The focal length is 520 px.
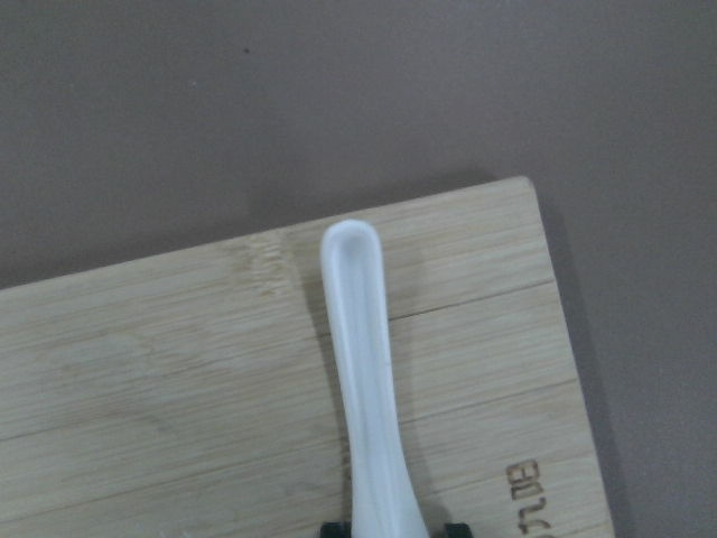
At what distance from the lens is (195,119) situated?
6.58 inches

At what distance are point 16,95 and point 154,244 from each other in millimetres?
64

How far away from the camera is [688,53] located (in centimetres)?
18.1

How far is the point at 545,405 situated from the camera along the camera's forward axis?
0.158 metres

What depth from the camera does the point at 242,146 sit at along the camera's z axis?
16.8 cm

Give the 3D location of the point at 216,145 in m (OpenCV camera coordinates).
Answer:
(-0.046, -0.041, 0.168)

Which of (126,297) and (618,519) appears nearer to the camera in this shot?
(126,297)

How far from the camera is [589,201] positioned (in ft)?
0.582

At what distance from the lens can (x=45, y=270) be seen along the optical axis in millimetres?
162

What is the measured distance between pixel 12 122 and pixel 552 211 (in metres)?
0.176

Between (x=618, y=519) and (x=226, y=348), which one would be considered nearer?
(x=226, y=348)

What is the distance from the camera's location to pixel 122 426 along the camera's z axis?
148 mm

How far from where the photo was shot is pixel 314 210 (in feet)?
0.556

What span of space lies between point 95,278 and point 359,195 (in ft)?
0.272

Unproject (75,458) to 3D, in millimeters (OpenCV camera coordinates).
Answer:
(-80, 53, 147)

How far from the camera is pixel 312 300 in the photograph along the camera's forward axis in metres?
0.153

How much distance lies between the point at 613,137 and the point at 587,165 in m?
0.014

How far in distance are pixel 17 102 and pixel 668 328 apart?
0.226 metres

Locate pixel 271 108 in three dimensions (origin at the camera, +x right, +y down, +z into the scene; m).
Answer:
(-0.028, -0.053, 0.169)

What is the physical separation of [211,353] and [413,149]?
0.091 meters
